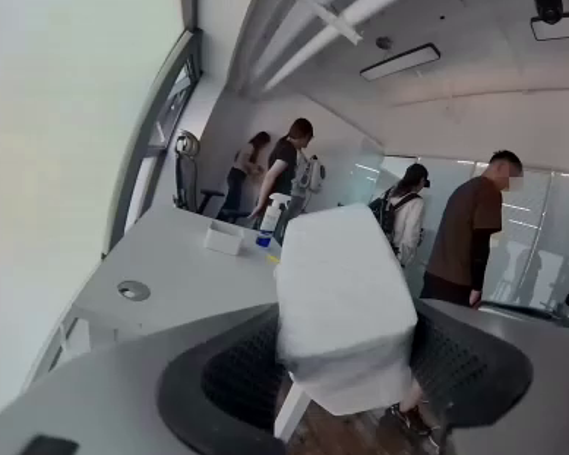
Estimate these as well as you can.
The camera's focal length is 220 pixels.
### Tell me the distance from the camera to the surface at (183, 192). Roughly is fine.
Approximately 1.6 metres.

### Guess how far the small white tray at (223, 239) is from the lens. Roughly is fine.
Around 0.8 metres.

### Depth of the surface at (353, 245) from the viewer? Roughly is fine.
Estimated at 0.1 metres.

